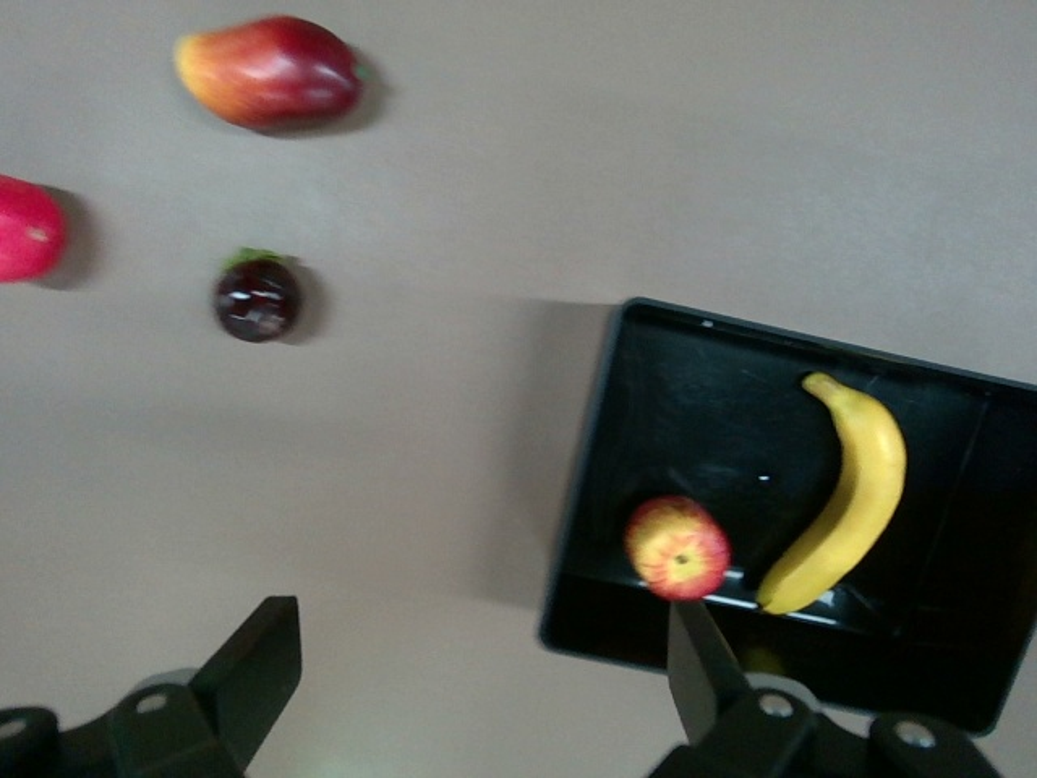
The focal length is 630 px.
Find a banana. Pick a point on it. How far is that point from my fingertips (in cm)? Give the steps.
Where the fingertips would meet: pixel (484, 633), depth ≈ 16.4 cm
Banana: pixel (862, 503), depth ≈ 45.9 cm
Ahead = object depth − fingertip depth = 45.9 − 16.4 = 29.5 cm
Right of the fingertips ≈ 26.0 cm
Down from the fingertips ≈ 1.7 cm
Total distance = √(ahead² + right² + down²) = √(29.5² + 26.0² + 1.7²) = 39.4 cm
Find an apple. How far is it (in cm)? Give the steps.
Location: (678, 550)
Edges: (643, 502), (710, 592)
Size in pixels = √((710 − 643)² + (592 − 502)²) = 112 px
Real size ≈ 7.8 cm
Distance = focal length × real size / size in pixels = 630 × 7.8 / 112 = 43.9 cm
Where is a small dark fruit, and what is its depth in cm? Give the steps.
Location: (256, 299)
Edges: (238, 338), (279, 255)
Size in pixels = √((279 − 238)² + (338 − 255)²) = 93 px
Real size ≈ 6.6 cm
Distance = focal length × real size / size in pixels = 630 × 6.6 / 93 = 44.7 cm
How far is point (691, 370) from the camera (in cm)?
48.1
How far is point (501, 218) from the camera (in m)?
0.46
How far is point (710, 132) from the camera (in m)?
0.45
